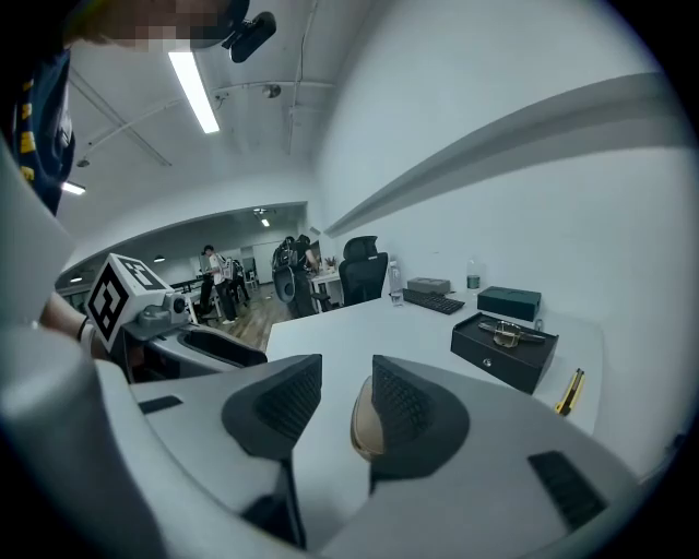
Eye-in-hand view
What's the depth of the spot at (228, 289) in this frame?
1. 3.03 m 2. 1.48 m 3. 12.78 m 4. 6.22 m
1.
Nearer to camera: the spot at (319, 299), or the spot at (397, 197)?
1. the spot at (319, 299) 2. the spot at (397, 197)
2.
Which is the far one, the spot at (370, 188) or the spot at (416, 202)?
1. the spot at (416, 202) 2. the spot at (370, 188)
2.
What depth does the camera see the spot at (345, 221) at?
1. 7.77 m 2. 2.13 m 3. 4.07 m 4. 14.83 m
2.
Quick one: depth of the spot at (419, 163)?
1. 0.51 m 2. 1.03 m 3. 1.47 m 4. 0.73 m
4.
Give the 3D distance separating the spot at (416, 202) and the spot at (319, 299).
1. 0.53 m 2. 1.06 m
2.
